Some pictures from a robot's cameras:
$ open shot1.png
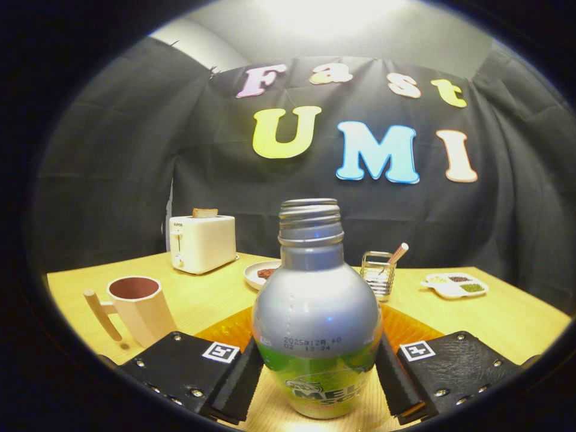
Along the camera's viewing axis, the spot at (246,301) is 36.9 centimeters out.
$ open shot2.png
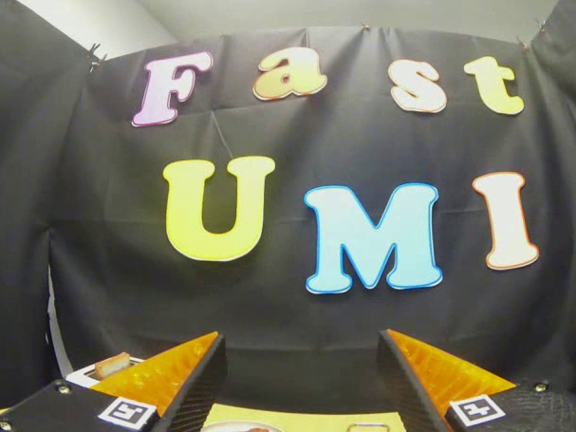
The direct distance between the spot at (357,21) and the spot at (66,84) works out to 171.8 centimeters.
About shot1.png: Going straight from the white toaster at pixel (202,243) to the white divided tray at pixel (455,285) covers 64.9 centimeters.
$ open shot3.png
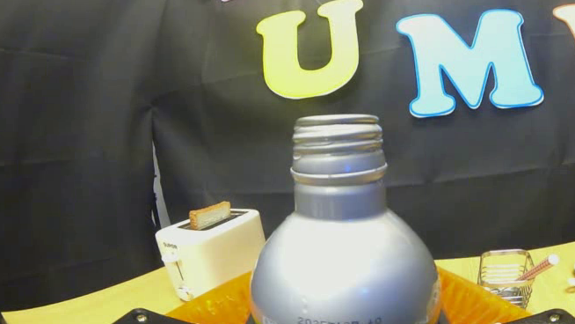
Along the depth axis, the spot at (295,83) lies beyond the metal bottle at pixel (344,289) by 63.7 centimeters.
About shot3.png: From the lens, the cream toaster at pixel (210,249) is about 42.2 centimeters away.
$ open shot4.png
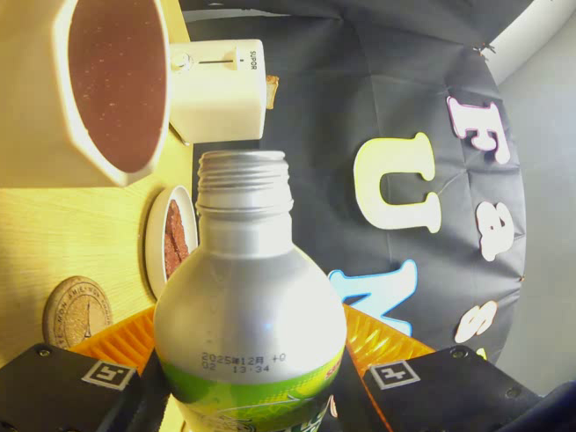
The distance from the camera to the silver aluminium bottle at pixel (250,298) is 7.8 centimeters.
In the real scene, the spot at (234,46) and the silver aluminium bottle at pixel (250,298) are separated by 39.0 centimeters, point to point.
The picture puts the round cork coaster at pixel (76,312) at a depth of 16.2 centimeters.
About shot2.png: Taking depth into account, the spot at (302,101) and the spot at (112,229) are 68.6 centimeters apart.
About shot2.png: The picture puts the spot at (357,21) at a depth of 159.6 centimeters.
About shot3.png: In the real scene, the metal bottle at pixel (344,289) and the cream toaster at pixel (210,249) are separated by 39.4 centimeters, point to point.
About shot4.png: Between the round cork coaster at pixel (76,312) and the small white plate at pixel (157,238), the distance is 14.5 centimeters.
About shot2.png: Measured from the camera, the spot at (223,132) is 81.7 centimeters away.
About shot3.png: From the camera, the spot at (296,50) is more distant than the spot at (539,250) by 34.8 centimeters.
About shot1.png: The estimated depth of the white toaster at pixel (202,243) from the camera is 46.7 centimeters.
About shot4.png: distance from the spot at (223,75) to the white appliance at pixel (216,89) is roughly 2.4 centimeters
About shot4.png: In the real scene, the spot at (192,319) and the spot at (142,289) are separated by 27.7 centimeters, point to point.
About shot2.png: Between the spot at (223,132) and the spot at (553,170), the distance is 95.6 centimeters.
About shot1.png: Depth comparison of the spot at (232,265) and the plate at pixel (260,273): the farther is the spot at (232,265).
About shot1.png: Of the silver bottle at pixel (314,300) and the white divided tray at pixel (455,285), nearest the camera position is the silver bottle.
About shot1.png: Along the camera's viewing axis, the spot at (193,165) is 91.2 centimeters out.
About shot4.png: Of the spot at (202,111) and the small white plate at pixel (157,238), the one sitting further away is the spot at (202,111).
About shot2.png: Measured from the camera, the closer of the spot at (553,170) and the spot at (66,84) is the spot at (553,170).
